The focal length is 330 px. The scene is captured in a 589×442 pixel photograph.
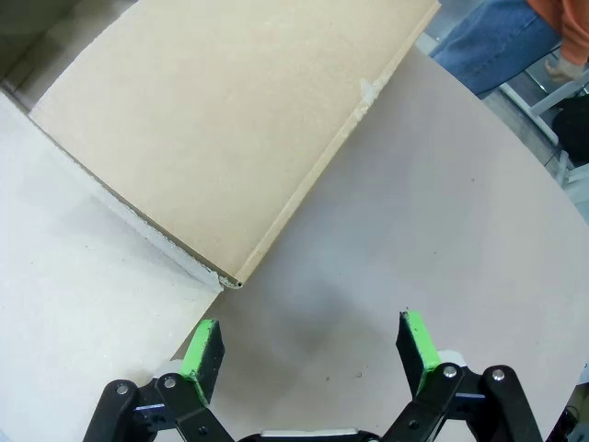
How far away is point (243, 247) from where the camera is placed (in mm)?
145

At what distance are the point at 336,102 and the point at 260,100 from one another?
0.04 meters

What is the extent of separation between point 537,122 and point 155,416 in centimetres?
194.5

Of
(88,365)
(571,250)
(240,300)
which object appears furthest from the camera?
(571,250)

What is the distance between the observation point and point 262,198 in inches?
5.79

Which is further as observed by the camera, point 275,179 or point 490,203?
point 490,203

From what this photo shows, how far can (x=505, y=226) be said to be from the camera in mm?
289

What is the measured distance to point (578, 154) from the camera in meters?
1.31

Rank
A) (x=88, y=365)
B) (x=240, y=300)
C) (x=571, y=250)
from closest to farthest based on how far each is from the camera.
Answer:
1. (x=88, y=365)
2. (x=240, y=300)
3. (x=571, y=250)

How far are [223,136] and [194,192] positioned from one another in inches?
1.07

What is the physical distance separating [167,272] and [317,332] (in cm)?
14.3

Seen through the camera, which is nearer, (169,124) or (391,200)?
(169,124)

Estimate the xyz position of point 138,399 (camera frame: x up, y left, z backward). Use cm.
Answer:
(-5.3, 4.9, -8.6)

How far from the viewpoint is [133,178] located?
0.12 metres

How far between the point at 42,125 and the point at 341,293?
0.23m

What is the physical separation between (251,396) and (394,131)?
25.7 cm

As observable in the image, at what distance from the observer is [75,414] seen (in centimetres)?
10.5

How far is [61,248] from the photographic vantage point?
0.13 meters

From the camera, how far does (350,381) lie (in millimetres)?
248

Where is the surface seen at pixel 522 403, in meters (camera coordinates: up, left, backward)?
(-0.050, -0.065, -0.070)

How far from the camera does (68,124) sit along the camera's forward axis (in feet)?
0.36

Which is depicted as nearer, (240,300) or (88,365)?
(88,365)

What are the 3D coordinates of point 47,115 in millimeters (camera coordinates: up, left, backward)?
(47, 104, -107)
